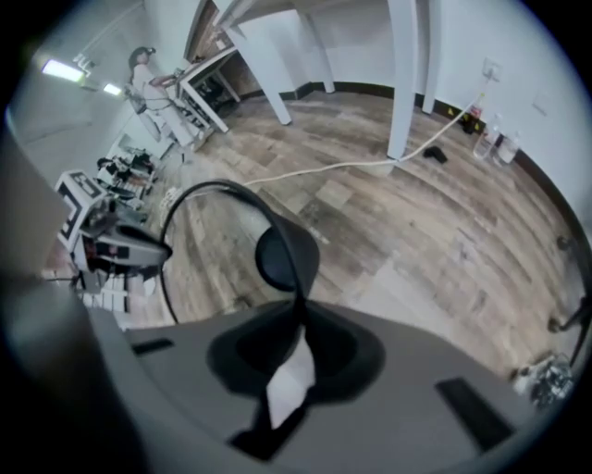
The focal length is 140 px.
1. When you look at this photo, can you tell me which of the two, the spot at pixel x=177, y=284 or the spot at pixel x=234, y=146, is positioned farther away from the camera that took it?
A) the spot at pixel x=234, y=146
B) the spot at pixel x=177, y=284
A) the spot at pixel x=234, y=146
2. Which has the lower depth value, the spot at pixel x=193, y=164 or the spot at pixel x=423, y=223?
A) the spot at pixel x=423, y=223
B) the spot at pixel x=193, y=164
A) the spot at pixel x=423, y=223
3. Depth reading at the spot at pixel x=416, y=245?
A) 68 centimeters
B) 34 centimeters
B) 34 centimeters
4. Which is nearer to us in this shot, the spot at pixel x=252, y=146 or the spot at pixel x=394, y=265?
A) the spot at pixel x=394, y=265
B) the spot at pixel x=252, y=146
A) the spot at pixel x=394, y=265
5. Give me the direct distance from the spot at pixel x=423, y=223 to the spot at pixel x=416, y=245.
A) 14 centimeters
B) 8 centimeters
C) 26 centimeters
B) 8 centimeters
